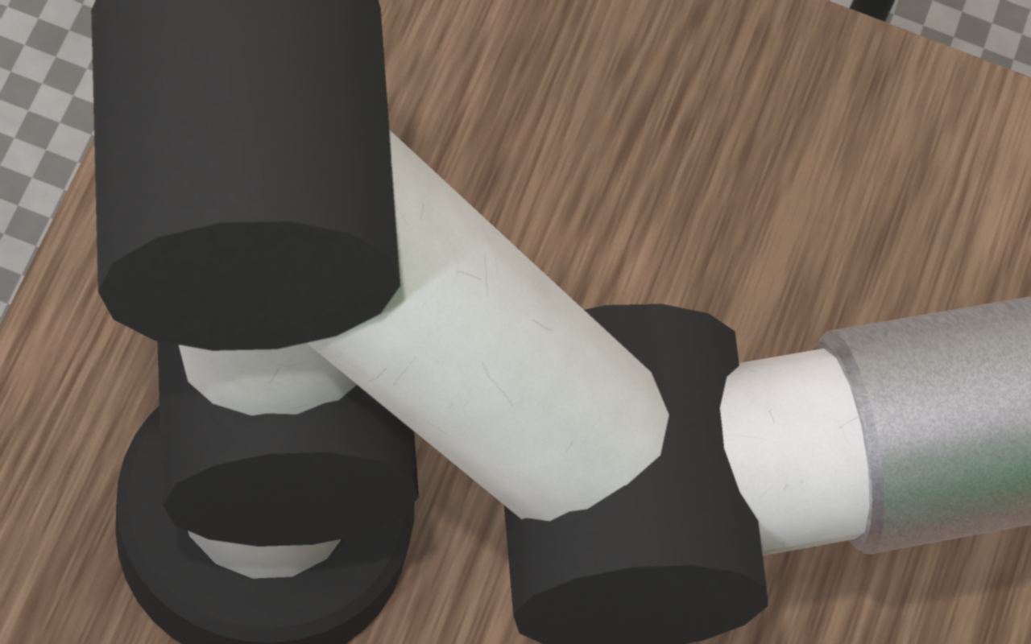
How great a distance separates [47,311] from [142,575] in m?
0.13

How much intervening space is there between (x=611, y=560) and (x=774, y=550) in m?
0.07

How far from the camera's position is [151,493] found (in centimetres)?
104.3

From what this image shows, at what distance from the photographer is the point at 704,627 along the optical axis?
37.20 inches

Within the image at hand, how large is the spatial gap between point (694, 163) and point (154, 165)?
431mm

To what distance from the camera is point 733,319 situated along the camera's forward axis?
44.93 inches

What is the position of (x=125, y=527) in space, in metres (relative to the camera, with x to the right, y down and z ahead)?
(-0.136, 0.072, 1.038)

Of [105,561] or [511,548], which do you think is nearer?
[511,548]

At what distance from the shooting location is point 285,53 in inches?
30.76

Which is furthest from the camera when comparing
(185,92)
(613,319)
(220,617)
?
(220,617)

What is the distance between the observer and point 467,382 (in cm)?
85.2

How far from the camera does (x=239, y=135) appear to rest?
2.522 ft

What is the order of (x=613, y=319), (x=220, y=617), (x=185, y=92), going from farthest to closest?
(x=220, y=617) > (x=613, y=319) > (x=185, y=92)

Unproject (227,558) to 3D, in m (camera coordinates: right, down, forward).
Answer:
(-0.099, 0.082, 1.026)

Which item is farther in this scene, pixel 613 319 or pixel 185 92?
pixel 613 319

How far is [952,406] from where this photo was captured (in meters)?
0.92

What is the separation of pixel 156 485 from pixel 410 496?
0.14 m

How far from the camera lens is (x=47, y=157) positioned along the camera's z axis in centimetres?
206.9

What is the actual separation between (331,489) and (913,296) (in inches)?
12.46

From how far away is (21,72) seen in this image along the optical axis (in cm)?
209.4

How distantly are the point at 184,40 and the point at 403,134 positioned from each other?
37.7cm

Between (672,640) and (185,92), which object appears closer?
(185,92)

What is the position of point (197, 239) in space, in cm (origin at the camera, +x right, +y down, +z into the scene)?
(-8.2, -2.1, 76.5)
